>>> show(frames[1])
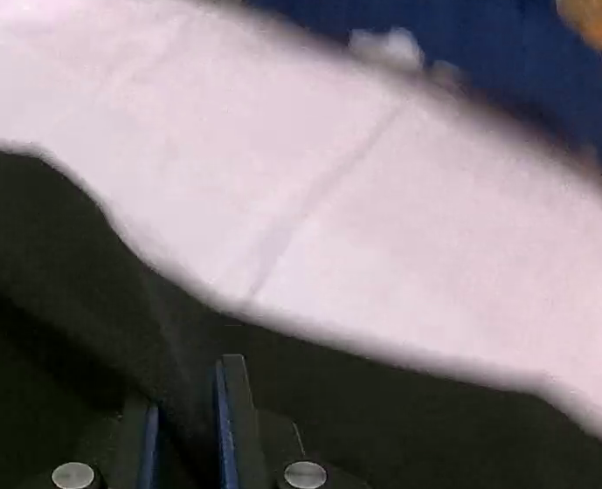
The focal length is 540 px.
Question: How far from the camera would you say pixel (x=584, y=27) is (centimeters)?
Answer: 22 cm

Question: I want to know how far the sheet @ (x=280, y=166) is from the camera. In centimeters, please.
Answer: 27 cm

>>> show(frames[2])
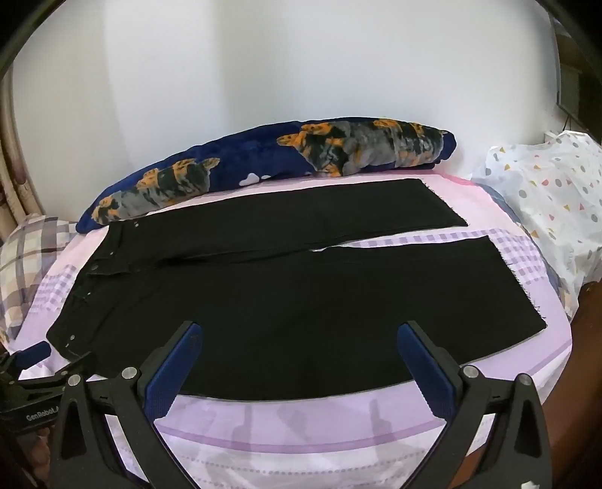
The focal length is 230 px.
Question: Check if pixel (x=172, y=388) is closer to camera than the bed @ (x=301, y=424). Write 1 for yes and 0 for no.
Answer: 1

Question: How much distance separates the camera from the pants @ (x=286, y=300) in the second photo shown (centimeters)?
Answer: 27 cm

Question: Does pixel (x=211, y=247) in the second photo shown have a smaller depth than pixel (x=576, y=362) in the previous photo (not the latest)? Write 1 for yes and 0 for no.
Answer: 0

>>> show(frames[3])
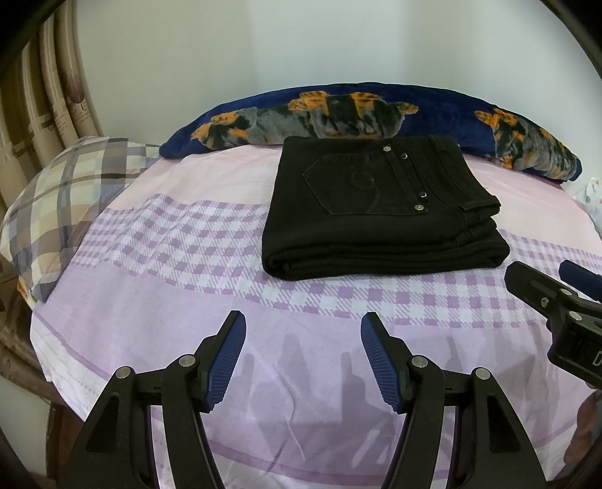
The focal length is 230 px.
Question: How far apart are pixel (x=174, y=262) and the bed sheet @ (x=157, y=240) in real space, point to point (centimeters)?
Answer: 6 cm

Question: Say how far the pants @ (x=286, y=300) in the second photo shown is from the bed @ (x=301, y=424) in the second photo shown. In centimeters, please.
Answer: 14 cm

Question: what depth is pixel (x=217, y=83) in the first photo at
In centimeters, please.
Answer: 30 cm

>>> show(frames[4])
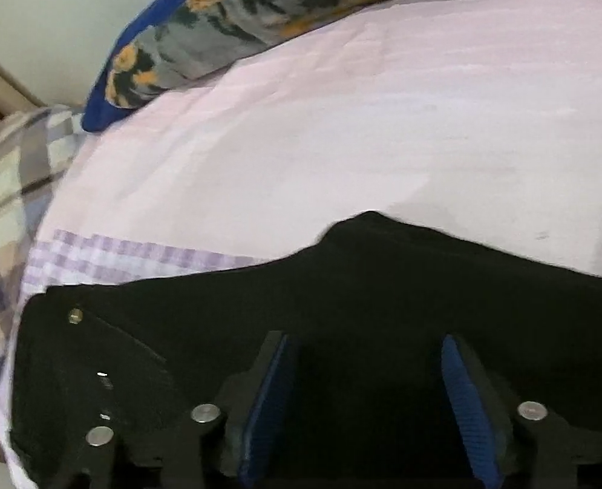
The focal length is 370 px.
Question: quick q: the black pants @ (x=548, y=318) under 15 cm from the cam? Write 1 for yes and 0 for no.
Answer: 1

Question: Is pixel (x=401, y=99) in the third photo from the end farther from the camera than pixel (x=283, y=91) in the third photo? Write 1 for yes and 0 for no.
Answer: 1

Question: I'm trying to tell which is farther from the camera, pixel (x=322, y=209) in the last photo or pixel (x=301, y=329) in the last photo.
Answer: Pixel (x=322, y=209) in the last photo

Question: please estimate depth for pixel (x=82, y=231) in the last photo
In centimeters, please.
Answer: 35 cm

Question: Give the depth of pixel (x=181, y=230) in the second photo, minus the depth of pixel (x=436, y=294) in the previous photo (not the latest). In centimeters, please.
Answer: 21 cm

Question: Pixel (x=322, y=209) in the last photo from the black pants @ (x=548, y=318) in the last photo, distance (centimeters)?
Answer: 12 cm

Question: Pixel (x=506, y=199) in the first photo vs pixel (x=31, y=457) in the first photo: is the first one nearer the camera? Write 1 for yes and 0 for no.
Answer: 0

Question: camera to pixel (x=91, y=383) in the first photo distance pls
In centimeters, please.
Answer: 17 cm

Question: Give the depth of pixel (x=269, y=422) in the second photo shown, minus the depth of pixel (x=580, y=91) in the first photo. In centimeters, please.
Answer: -7 cm

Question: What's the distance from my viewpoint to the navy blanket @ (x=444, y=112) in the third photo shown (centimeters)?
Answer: 31 cm

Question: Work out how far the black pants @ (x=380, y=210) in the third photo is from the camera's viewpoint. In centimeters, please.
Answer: 22 cm

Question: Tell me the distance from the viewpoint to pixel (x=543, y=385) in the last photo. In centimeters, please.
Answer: 10 cm

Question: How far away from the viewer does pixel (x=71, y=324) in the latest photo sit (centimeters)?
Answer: 24 cm

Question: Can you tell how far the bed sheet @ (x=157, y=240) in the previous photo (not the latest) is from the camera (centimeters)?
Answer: 26 cm

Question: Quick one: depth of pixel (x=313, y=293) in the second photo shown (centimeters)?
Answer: 27 cm

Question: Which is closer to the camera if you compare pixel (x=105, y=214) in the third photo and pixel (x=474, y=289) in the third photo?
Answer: Pixel (x=474, y=289) in the third photo

